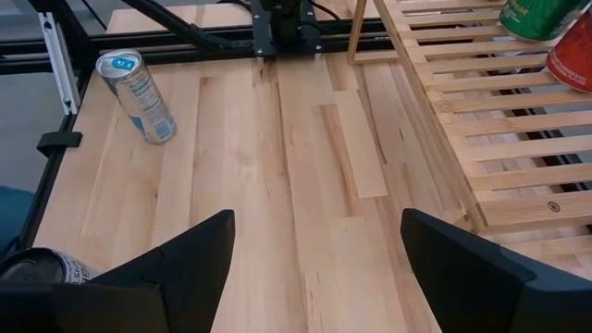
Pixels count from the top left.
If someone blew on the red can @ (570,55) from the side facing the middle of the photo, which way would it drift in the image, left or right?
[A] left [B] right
B

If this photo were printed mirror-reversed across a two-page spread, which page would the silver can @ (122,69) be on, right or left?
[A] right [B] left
A

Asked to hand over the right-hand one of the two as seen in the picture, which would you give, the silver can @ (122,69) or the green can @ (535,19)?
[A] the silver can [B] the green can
B

